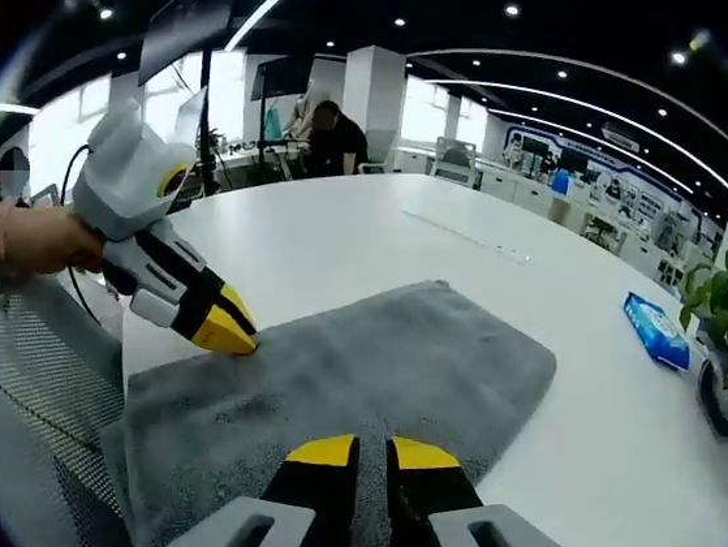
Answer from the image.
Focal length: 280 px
- What's the z-distance of point (401, 436) from the camera? Give it in inches. A rough figure will do.
- 6in
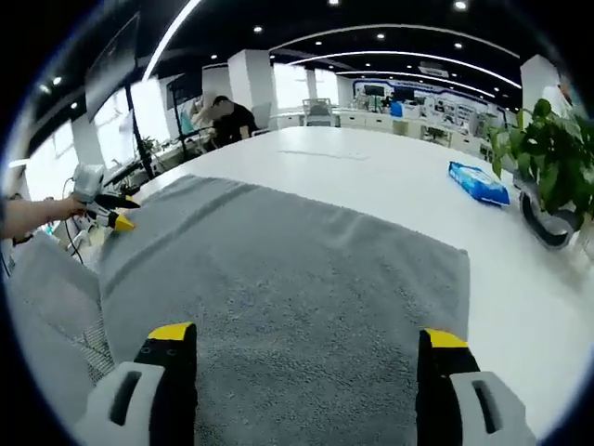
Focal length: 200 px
- What's the z-distance of point (161, 328) from the camera? Give it in inches. A rough figure will do.
- 3in
